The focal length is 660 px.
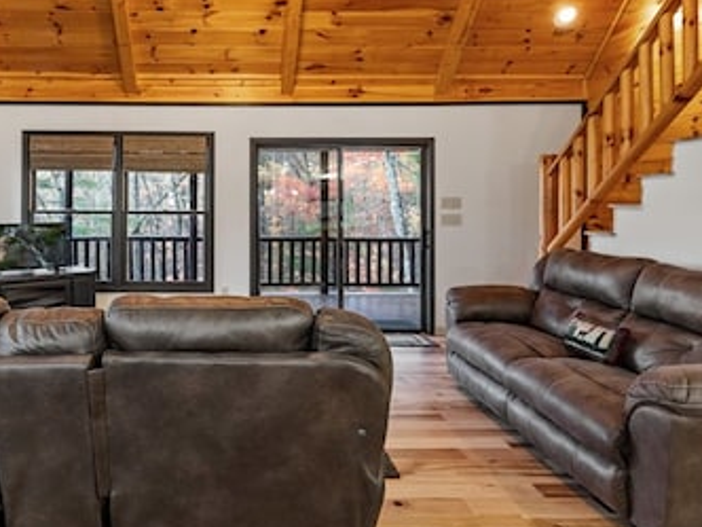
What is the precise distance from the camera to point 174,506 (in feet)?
6.90

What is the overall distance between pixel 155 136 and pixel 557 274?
3.96 m

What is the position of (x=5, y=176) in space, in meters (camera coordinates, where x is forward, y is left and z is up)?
(6.25, 3.53, 0.87)

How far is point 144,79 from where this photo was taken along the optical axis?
6353 mm

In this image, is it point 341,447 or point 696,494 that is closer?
point 341,447

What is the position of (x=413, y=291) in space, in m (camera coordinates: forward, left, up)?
(8.30, -0.69, -0.30)

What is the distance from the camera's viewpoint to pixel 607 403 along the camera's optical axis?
3.18m

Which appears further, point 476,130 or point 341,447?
point 476,130

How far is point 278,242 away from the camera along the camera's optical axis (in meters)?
7.45

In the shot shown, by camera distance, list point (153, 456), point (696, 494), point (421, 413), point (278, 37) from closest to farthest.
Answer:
point (153, 456), point (696, 494), point (421, 413), point (278, 37)

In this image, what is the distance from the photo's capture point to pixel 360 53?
6.41 metres

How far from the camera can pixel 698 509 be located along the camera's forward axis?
2829mm

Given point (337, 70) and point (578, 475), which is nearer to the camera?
point (578, 475)

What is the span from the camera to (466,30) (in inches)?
241

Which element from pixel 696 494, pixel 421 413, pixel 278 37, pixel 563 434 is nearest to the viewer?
pixel 696 494

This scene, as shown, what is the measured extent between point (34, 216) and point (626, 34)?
235 inches

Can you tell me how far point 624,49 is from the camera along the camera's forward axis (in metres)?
6.49

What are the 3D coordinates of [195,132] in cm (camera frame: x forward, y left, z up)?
(658, 160, 135)

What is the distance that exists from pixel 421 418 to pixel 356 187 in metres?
3.42

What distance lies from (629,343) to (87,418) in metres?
2.95

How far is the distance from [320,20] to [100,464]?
489cm

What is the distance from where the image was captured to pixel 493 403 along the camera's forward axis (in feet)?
13.6

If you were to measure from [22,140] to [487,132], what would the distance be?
4.76 m
